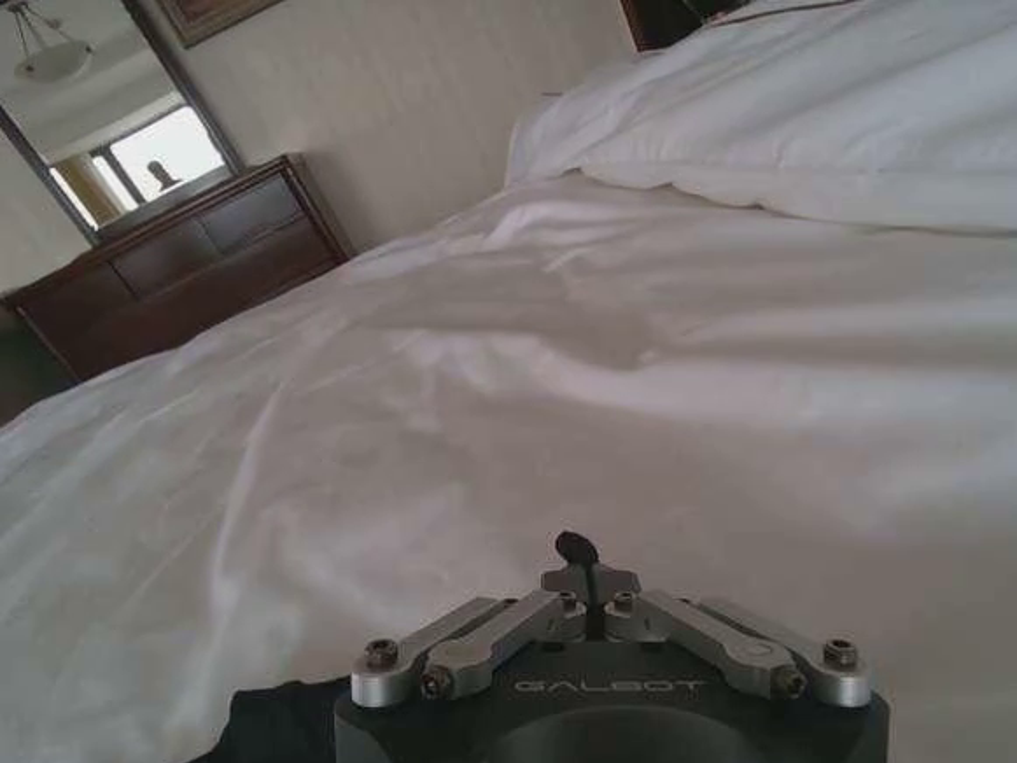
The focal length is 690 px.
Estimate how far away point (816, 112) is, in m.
0.412
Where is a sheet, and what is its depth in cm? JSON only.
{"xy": [834, 427], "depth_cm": 26.6}
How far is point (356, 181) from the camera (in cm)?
302.5
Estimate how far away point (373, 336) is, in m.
0.613
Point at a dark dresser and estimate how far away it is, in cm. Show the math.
Position in the image: (251, 237)
Opposite edges: (42, 342), (321, 203)
Size in the image = sqrt((321 - 42)^2 + (342 - 203)^2) = 312 px
Physical size: about 115.8 cm
Distance = focal length * physical size / size in the image = 690 * 115.8 / 312 = 256.1 cm
